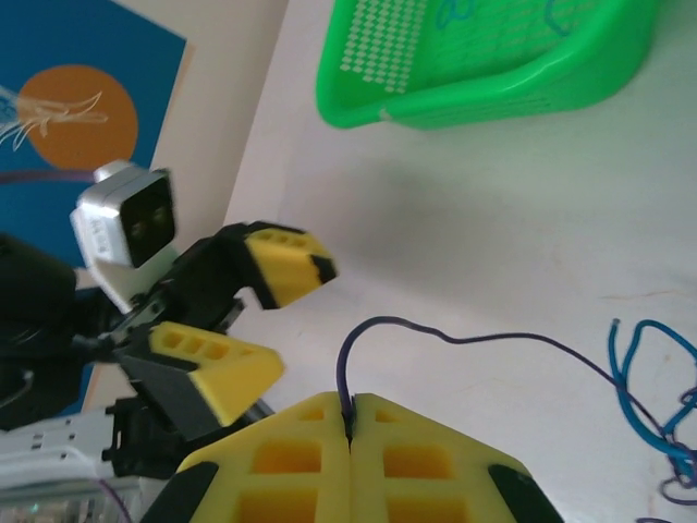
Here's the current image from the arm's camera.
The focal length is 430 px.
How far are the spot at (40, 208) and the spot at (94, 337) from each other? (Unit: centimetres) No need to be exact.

49 cm.

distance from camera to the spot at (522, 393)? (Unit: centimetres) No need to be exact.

28 cm.

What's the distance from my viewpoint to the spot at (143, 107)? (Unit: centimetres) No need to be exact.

69 cm.

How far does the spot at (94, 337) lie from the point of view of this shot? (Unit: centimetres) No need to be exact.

26 cm.

